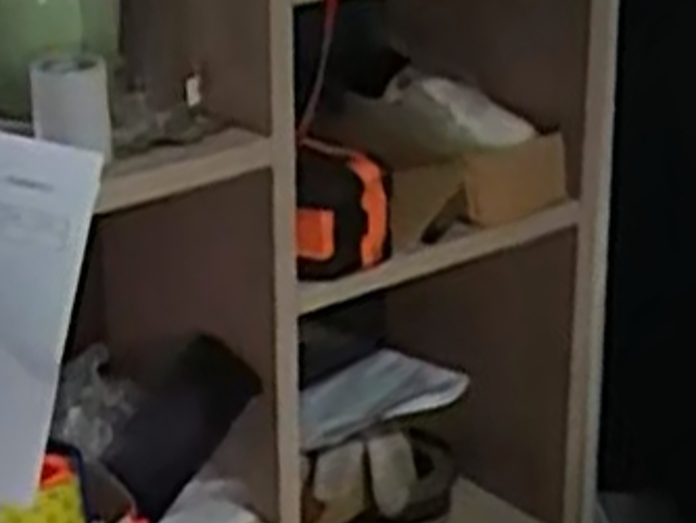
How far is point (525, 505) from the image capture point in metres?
1.418

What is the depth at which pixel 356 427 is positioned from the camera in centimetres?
124.9

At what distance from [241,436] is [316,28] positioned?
0.307 metres

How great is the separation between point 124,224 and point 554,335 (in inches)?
15.16

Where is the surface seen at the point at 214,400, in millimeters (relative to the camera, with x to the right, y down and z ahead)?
(-98, 103, 1164)

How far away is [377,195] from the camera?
1.107m

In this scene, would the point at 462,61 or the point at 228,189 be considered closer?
the point at 228,189

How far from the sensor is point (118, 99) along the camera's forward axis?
1120mm

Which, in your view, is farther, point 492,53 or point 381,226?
point 492,53

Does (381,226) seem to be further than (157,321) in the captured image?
No

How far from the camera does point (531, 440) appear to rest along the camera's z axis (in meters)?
1.380

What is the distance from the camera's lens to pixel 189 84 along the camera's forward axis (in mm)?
1081

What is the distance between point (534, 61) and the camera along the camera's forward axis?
129.2 cm

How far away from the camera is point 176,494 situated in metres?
1.185

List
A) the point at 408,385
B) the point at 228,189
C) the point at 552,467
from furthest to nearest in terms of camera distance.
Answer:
the point at 552,467, the point at 408,385, the point at 228,189

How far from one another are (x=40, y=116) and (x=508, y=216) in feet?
1.294

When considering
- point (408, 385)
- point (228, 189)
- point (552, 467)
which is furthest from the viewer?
point (552, 467)

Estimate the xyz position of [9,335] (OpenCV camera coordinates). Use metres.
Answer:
(-0.182, 0.040, 0.840)

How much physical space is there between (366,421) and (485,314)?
135 mm

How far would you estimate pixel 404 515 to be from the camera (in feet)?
4.510

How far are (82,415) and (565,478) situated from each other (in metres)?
0.444

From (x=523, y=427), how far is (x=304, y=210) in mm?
381

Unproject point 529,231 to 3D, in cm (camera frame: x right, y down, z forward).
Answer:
(13.9, -2.3, 124.6)
